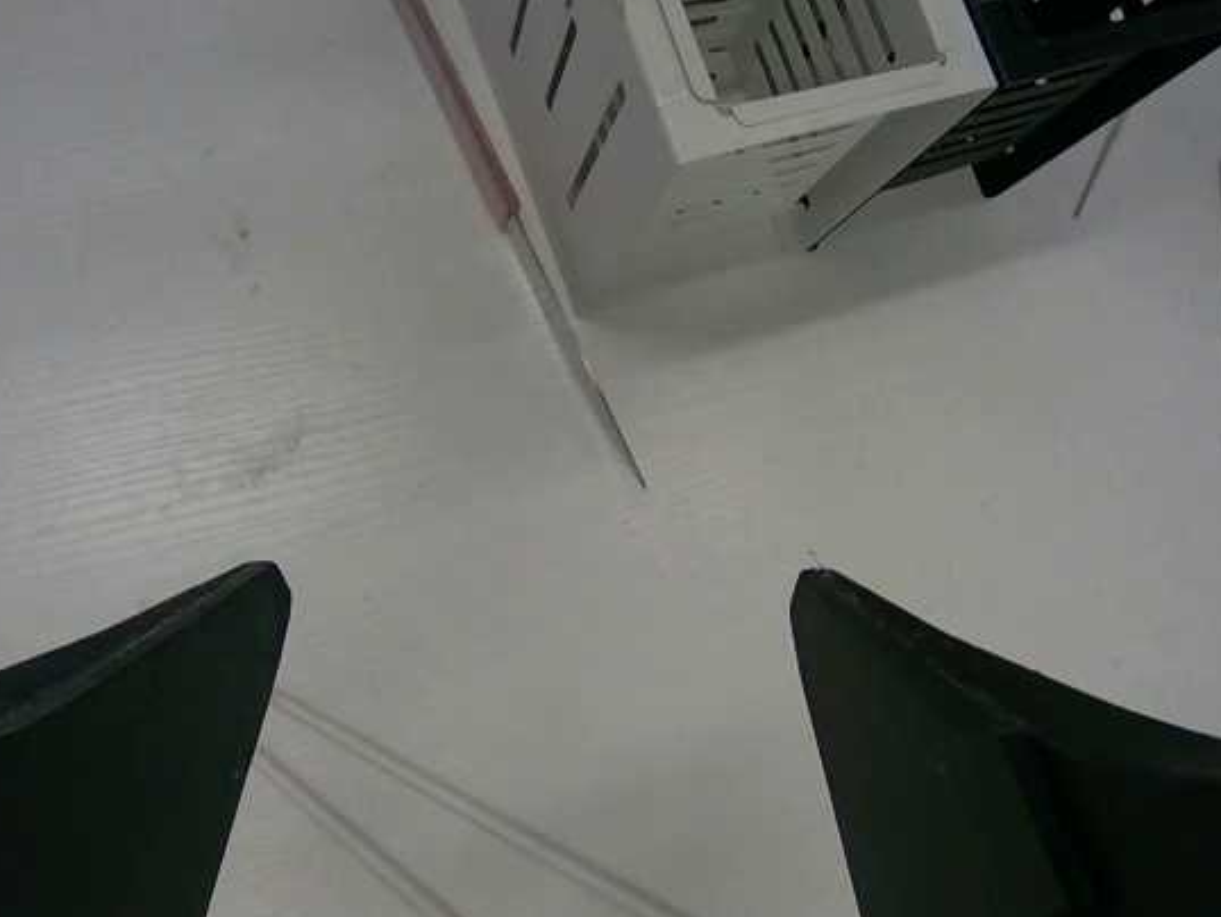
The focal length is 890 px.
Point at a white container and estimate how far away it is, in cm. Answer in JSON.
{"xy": [704, 85], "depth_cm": 23.6}
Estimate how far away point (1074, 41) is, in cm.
26.7
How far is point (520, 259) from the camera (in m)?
0.355
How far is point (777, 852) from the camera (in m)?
0.342
